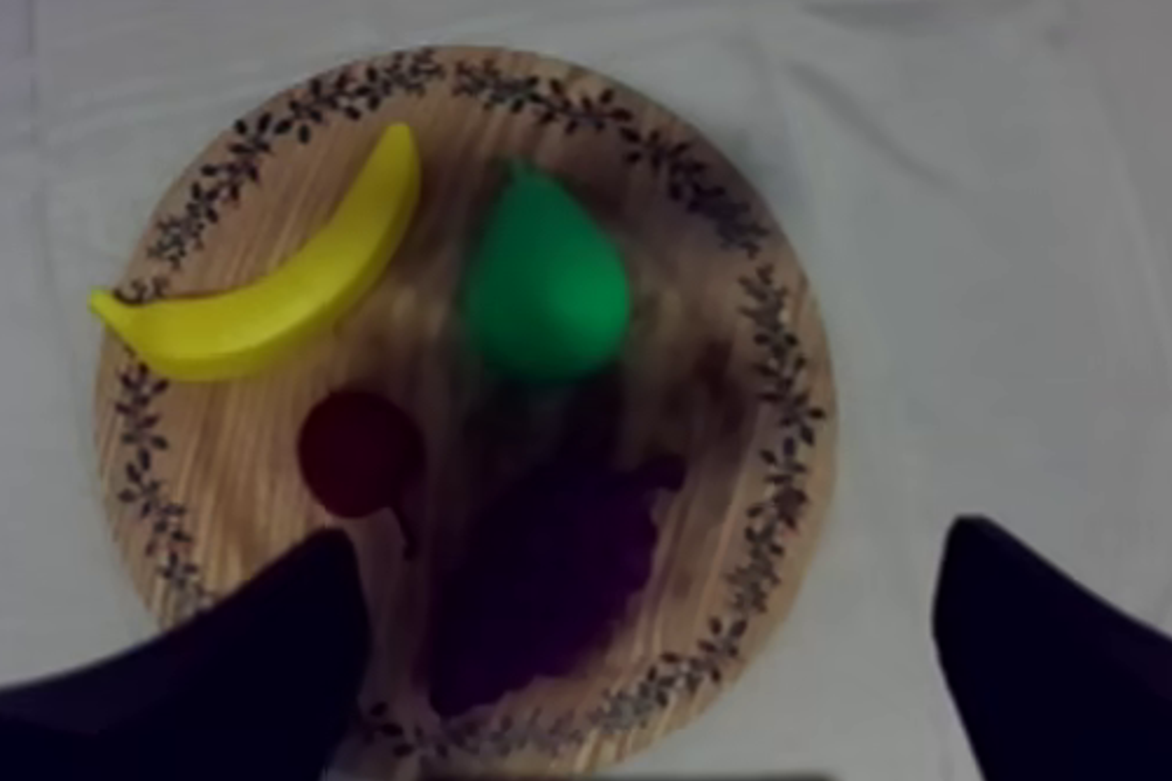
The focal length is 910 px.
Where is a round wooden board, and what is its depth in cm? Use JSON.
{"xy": [784, 375], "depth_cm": 37.8}
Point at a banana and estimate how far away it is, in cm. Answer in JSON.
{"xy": [263, 293], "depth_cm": 30.6}
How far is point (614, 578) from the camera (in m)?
0.314
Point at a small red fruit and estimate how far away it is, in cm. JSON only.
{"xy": [361, 450], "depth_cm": 30.6}
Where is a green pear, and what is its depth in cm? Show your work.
Position in the image: (541, 281)
Opposite edges: (516, 374), (584, 207)
Size in the image = √((584 - 516)² + (374 - 207)²) = 180 px
Actual size ≈ 6.6 cm
Distance = focal length · actual size / size in the image = 910 · 6.6 / 180 = 33.4 cm
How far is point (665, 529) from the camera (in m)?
0.365
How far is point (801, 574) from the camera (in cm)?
36.8
